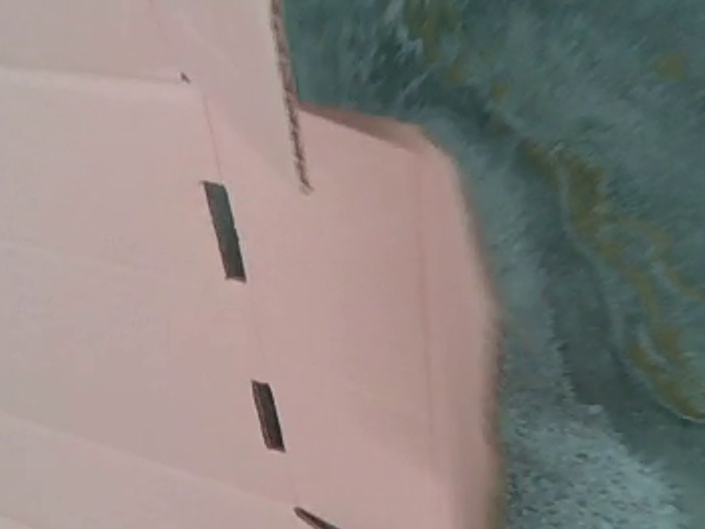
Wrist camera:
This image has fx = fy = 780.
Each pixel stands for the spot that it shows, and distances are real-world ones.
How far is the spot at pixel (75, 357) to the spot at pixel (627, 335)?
5.5 inches.
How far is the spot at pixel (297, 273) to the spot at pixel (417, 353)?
1.0 inches.
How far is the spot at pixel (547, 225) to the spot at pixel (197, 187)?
4.4 inches.
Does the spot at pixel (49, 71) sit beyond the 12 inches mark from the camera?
No.
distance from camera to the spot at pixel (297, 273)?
5.6 inches.
